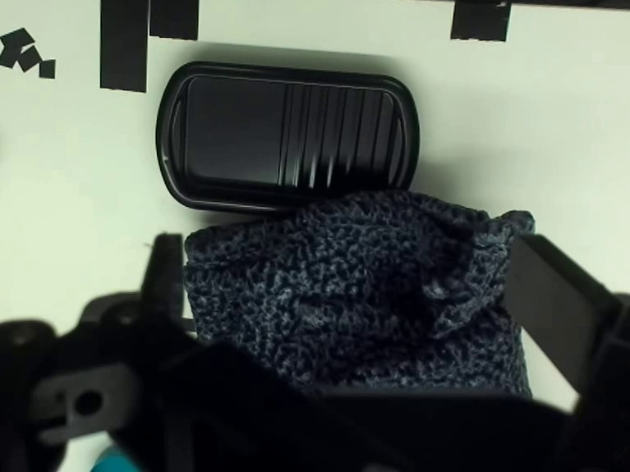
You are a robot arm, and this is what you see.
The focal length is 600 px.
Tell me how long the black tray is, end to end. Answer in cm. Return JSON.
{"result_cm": 26.3}
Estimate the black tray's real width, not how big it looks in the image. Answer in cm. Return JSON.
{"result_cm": 14.5}
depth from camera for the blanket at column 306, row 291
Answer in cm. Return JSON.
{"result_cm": 55.8}
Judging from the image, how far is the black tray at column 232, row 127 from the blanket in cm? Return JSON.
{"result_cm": 18.4}
